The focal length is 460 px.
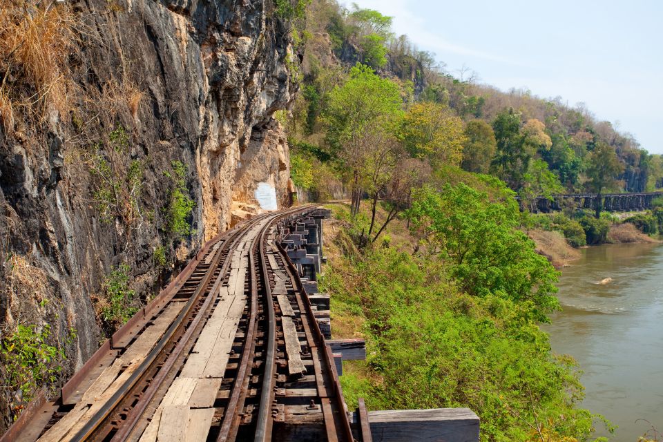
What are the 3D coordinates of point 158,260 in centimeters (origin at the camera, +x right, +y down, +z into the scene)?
(-431, 99, 1149)

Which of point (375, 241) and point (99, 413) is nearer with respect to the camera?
point (99, 413)

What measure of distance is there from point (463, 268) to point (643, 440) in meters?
9.73

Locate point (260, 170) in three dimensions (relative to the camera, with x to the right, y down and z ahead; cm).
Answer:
(-544, -386, 3512)

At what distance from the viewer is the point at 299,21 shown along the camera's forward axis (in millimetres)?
38719

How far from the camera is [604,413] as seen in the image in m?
14.5

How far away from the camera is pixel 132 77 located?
36.4ft

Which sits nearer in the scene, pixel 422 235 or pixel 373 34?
pixel 422 235

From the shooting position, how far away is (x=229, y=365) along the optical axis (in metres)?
5.34

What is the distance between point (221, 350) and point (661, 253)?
180ft

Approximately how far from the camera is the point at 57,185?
6543mm

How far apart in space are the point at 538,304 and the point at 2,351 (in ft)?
62.0

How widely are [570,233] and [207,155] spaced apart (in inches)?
1910

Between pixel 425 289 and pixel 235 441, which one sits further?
pixel 425 289

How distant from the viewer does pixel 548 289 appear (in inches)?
747

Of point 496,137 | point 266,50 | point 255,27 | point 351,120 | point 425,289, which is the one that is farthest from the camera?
point 496,137

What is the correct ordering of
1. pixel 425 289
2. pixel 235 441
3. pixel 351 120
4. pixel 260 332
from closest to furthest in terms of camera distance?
pixel 235 441 → pixel 260 332 → pixel 425 289 → pixel 351 120

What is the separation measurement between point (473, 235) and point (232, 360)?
17599mm

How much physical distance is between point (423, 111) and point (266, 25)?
76.9ft

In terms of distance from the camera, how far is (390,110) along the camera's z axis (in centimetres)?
4856

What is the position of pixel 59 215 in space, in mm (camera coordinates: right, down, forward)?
(-3746, -81, 6363)

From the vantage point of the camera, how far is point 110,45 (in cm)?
996

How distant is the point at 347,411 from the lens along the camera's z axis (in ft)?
12.4
